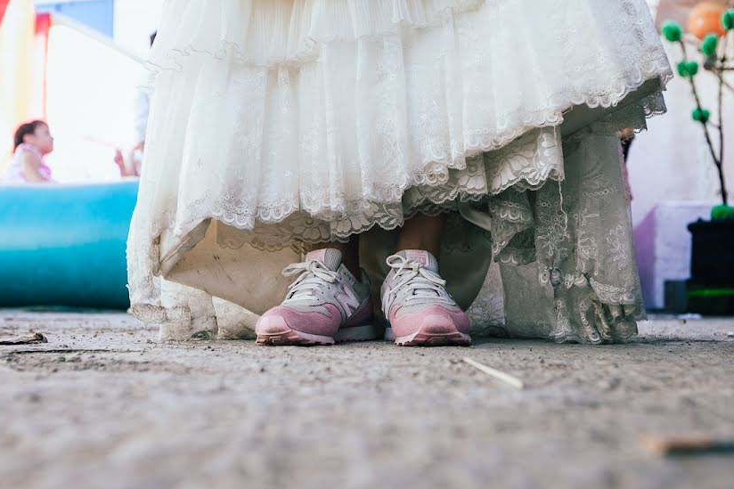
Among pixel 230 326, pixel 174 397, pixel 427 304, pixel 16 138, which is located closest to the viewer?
pixel 174 397

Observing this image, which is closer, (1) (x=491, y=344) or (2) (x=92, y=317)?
(1) (x=491, y=344)

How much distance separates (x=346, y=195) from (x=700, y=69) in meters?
4.07

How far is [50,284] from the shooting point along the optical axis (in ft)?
8.52

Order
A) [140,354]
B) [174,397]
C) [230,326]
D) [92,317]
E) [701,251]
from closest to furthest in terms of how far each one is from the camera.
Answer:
1. [174,397]
2. [140,354]
3. [230,326]
4. [92,317]
5. [701,251]

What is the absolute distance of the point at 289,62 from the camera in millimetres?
951

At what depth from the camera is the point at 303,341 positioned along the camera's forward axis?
856mm

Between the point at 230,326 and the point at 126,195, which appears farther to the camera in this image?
the point at 126,195

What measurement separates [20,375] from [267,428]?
0.29 meters

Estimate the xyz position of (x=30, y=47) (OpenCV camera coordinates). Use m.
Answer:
(-2.74, -1.60, 5.77)

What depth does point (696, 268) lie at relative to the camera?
111 inches

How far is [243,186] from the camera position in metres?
0.89

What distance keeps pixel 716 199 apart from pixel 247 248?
3600 mm

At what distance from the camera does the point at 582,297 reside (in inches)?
38.0

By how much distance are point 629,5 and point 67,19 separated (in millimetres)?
6051

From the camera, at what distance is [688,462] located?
0.26 m

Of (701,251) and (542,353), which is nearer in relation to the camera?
(542,353)

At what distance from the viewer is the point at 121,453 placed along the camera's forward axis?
28 cm

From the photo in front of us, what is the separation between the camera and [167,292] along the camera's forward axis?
1072mm

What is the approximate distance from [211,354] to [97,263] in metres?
1.98

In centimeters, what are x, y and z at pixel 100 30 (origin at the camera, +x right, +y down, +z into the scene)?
(-225, -180, 597)

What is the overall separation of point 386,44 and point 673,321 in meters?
1.44

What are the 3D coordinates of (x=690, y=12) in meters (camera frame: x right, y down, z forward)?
(1.88, -1.35, 4.05)
